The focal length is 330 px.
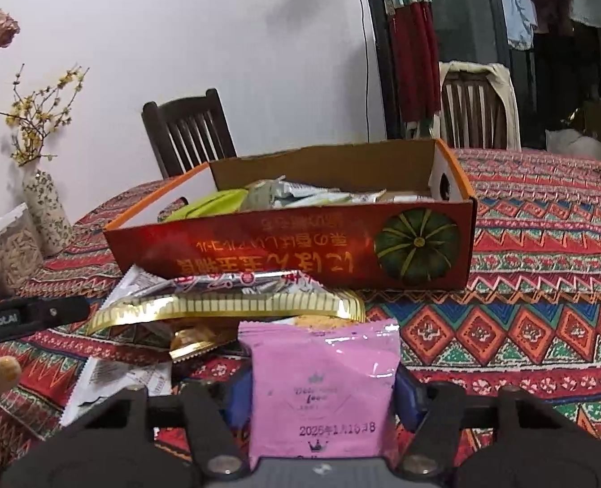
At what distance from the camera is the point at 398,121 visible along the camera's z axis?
5.078 ft

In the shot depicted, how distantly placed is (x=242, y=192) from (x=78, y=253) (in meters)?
0.33

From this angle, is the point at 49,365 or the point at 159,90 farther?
the point at 159,90

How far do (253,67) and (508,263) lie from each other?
165.1 centimetres

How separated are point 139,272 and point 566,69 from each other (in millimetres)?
4076

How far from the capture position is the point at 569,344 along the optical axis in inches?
5.97

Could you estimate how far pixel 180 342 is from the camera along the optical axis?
19.3 centimetres

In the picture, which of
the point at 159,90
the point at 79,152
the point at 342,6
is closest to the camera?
the point at 79,152

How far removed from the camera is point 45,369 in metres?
0.23

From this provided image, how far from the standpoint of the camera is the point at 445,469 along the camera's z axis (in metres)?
0.05

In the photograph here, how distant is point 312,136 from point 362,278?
1.81m

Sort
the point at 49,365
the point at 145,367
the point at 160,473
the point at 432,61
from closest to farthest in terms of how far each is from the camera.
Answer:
1. the point at 160,473
2. the point at 145,367
3. the point at 49,365
4. the point at 432,61

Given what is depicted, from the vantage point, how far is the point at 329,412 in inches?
4.28

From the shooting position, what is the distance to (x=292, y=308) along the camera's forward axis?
0.19 metres

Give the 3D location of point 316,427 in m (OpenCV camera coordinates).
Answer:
(0.005, 0.066, 0.107)

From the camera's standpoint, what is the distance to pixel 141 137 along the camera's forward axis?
898 mm

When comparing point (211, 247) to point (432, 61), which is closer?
point (211, 247)

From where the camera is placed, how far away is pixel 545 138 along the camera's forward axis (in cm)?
274.2

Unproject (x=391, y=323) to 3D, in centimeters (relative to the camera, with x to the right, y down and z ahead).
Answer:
(3.7, 3.2, 13.0)

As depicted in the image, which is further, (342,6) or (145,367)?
(342,6)

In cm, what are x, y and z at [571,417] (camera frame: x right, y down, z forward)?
(14.0, 8.4, 11.1)

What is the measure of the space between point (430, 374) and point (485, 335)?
49 millimetres

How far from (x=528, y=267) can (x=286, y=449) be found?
0.783ft
